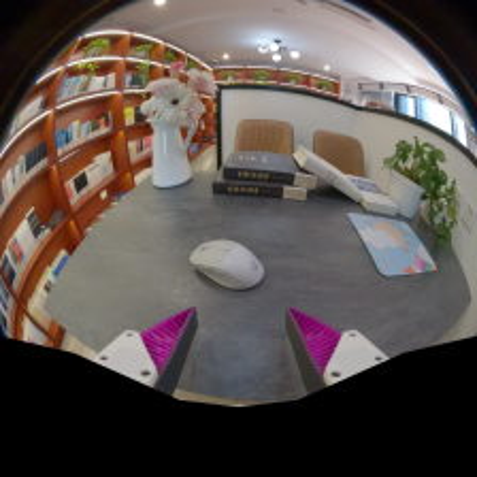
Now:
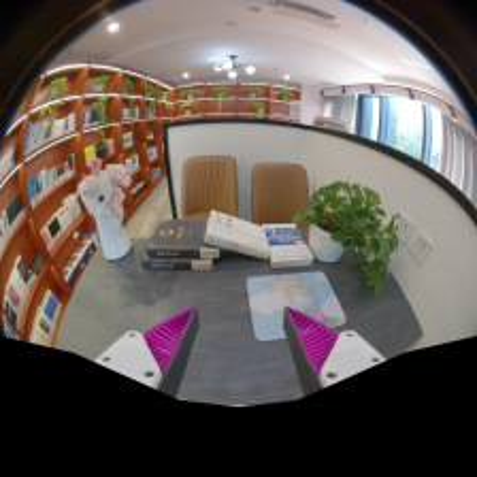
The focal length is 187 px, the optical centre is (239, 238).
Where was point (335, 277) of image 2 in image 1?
[416, 230]
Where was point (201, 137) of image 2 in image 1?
[256, 102]
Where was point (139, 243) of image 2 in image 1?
[202, 175]
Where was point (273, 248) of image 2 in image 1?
[363, 192]
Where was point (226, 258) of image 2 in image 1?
[317, 194]
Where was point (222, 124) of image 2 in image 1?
[278, 92]
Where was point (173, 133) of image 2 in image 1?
[227, 95]
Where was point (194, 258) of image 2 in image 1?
[287, 184]
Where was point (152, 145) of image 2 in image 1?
hidden
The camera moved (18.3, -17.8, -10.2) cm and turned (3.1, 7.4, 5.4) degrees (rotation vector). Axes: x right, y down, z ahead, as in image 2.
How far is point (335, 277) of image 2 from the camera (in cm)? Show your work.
In image 1: (416, 230)
Lens distortion: too large to triangulate
Depth ~ 53.6 cm
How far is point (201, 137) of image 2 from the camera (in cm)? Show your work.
In image 1: (256, 102)
Lens distortion: too large to triangulate
Depth ~ 128.2 cm
